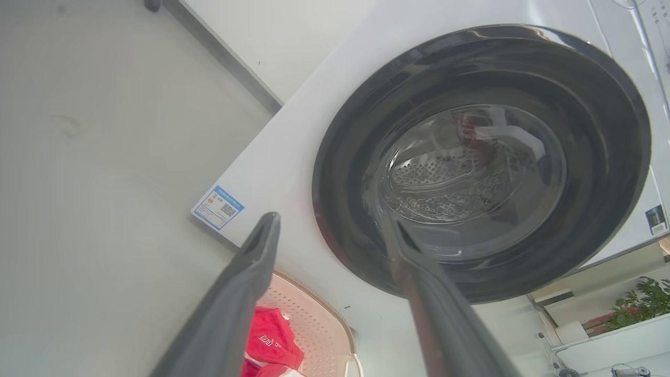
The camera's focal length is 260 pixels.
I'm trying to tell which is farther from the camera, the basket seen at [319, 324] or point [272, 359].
The basket seen at [319, 324]
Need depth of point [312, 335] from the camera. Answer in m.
Roughly 0.568 m
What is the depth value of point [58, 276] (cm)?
Roughly 36.1 cm
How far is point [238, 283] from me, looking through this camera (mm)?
Roughly 72 mm
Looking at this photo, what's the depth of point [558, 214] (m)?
Roughly 0.386 m
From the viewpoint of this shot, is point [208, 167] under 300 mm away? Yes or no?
No
